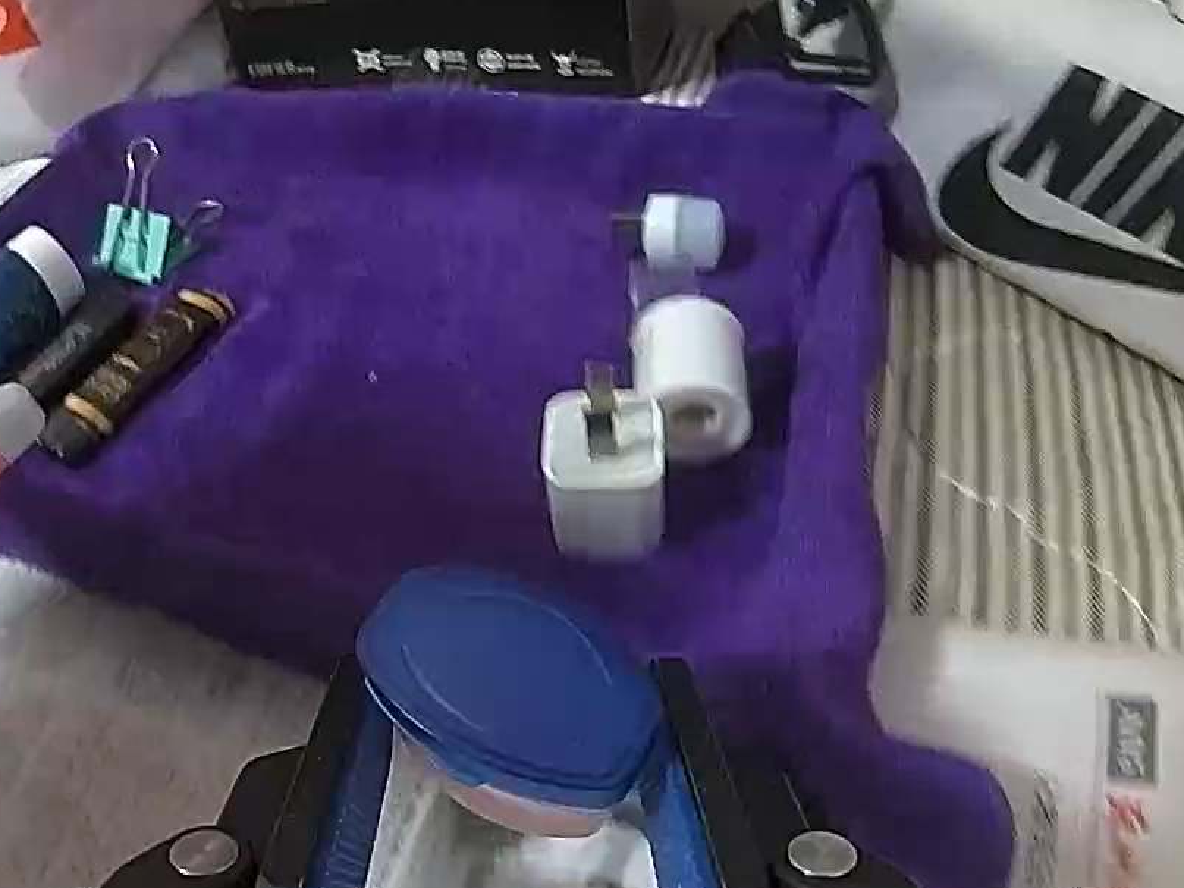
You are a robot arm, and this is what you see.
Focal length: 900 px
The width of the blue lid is 2.4 cm.
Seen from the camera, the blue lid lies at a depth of 9.9 cm.
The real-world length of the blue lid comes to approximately 3.7 cm.
